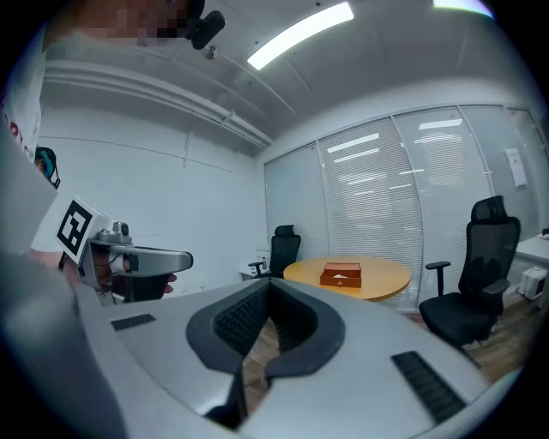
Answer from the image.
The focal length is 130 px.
Operator: How far does the spot at pixel (206, 129) lie from the point of view of this shot in metres? A rough figure will do. Answer in JSON.
Robot: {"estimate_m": 1.9}
Operator: What's the distance from my viewpoint to the spot at pixel (182, 129) in metres? A rough figure will do. Answer in JSON.
Robot: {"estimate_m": 1.5}
Operator: Report the depth value at the spot at pixel (181, 222). Measure in metres. A rough figure will do. Answer in JSON.
Robot: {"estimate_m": 1.5}
Operator: Compared with the spot at pixel (337, 203), is the spot at pixel (283, 231) farther from the camera? Answer in JSON.
Robot: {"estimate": true}
Operator: Under 0.8m from the camera, the spot at pixel (193, 179)? Answer in JSON.
Robot: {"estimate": false}
